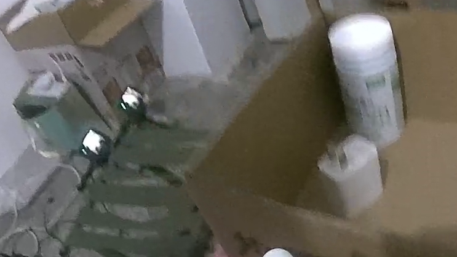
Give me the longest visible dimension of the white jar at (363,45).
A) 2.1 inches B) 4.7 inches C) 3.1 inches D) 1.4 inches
B
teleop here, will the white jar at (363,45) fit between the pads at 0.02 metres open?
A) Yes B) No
B
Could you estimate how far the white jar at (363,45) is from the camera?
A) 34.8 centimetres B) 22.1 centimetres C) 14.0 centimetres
A
